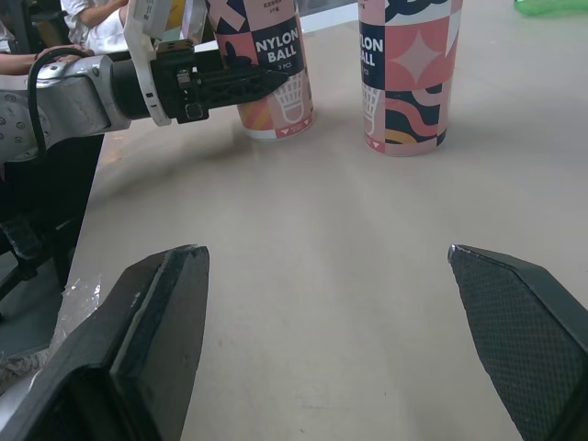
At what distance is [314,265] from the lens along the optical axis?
0.202 metres

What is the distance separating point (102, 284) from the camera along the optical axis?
0.743 ft

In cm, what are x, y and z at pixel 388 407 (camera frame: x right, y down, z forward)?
(3.6, 7.2, 13.9)

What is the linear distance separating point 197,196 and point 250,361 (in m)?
0.151

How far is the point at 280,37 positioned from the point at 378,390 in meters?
0.251

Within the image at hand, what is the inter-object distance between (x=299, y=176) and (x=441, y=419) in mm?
184

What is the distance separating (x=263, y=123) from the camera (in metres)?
0.313

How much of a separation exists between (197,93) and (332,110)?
0.128 m

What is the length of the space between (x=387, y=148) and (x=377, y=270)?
11.5 cm

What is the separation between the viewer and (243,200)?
0.858 ft

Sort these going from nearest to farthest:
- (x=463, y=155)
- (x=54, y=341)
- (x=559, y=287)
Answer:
(x=559, y=287), (x=54, y=341), (x=463, y=155)

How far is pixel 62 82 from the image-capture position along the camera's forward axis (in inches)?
10.72

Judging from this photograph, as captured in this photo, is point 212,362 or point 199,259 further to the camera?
point 212,362

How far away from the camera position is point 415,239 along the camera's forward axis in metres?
0.202

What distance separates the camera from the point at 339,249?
0.681 ft

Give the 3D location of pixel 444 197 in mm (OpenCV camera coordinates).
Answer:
(93, -16, 223)

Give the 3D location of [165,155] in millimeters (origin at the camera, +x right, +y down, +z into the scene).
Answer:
(-124, -65, 339)

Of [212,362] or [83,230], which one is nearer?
[212,362]

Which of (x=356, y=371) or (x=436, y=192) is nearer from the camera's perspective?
(x=356, y=371)

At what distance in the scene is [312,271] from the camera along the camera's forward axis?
19.9cm

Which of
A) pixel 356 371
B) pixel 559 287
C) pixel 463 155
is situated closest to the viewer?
pixel 559 287

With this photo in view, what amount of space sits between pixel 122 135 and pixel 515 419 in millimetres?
423

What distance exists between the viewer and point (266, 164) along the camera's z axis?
11.52 inches
